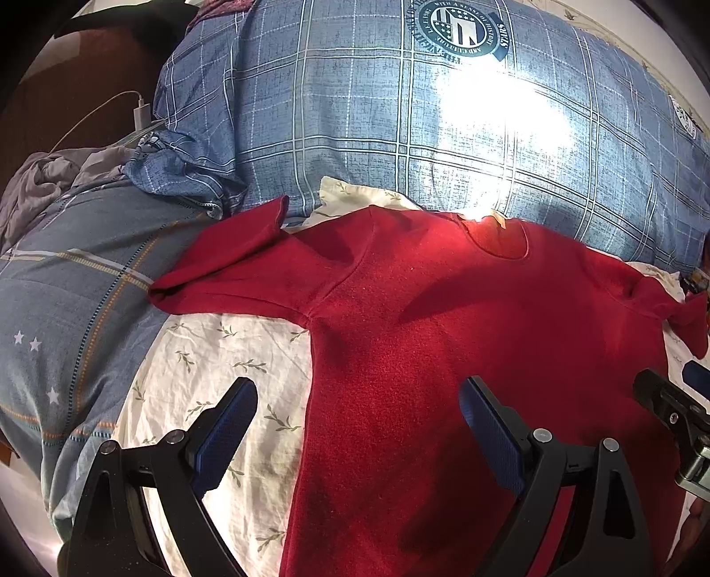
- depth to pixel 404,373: 17cm
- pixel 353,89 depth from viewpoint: 29cm
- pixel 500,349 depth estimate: 18cm
